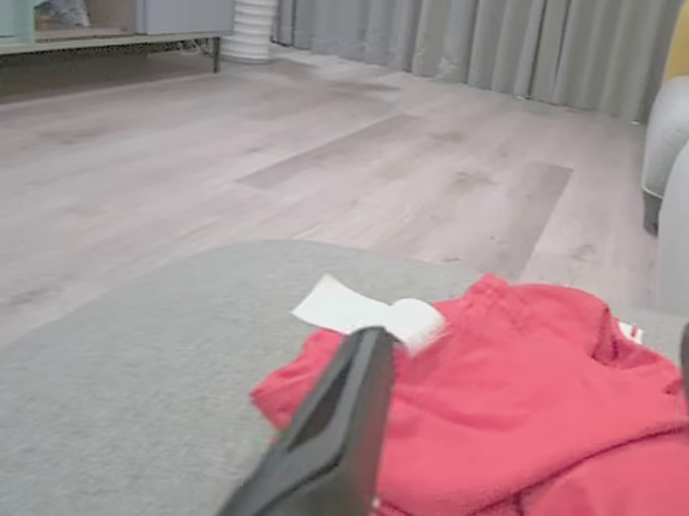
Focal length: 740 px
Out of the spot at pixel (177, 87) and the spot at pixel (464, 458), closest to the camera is the spot at pixel (464, 458).
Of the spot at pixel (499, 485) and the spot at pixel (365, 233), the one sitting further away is the spot at pixel (365, 233).
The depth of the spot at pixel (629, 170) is 8.0 feet.
